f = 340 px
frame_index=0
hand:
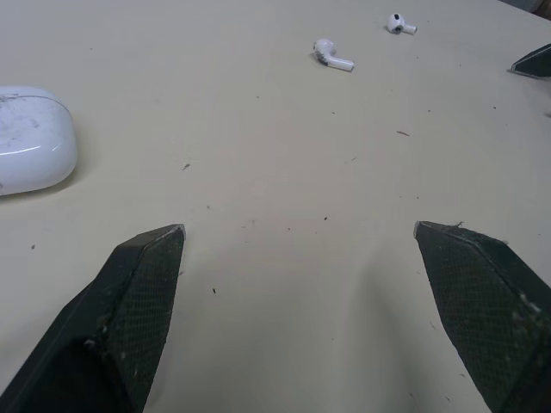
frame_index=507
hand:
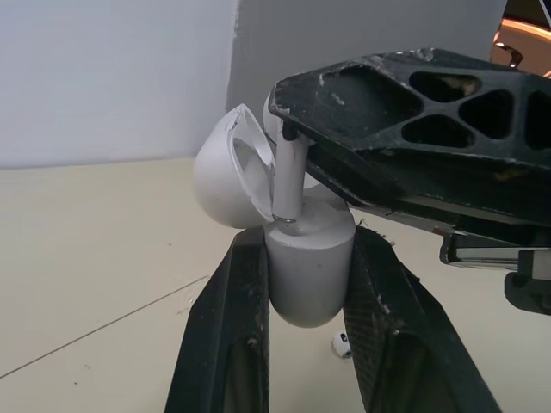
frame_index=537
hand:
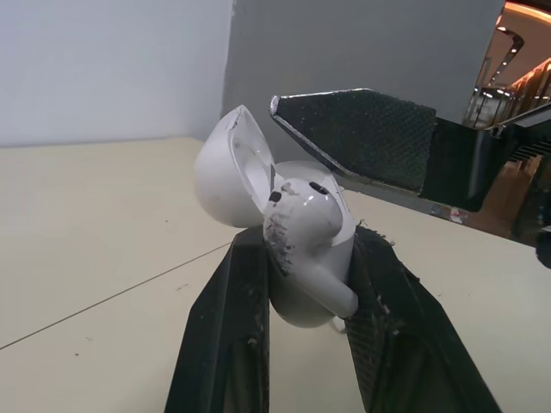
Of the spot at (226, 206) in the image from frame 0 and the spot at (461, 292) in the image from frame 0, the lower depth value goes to the spot at (461, 292) in the image from frame 0.
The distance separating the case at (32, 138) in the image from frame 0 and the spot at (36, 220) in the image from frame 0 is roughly 27 mm.
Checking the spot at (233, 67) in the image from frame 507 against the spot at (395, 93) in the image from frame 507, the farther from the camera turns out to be the spot at (233, 67) in the image from frame 507.
